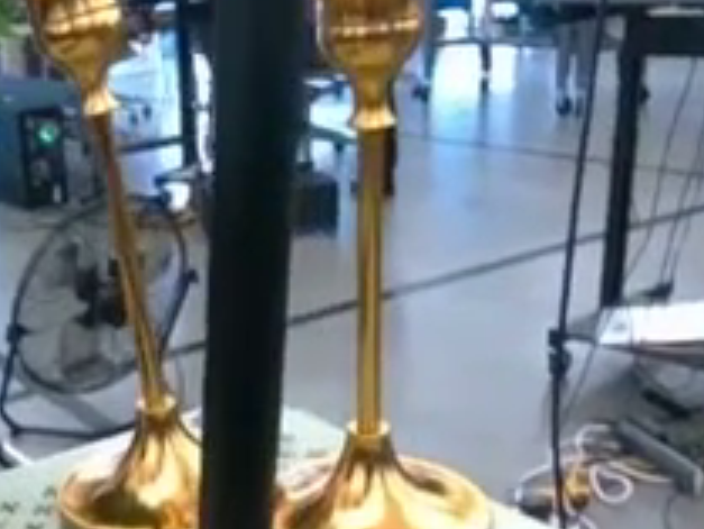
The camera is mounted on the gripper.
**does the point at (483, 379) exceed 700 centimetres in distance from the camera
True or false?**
false

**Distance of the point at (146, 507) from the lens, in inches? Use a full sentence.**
The point at (146, 507) sits 11.8 inches from the camera.

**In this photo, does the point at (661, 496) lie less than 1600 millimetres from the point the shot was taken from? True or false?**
false

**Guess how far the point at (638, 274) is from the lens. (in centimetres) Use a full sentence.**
The point at (638, 274) sits 353.9 centimetres from the camera.

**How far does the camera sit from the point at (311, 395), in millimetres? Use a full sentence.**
The point at (311, 395) has a depth from the camera of 2934 millimetres.

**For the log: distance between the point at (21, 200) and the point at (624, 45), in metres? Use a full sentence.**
Taking depth into account, the point at (21, 200) and the point at (624, 45) are 2.831 metres apart.

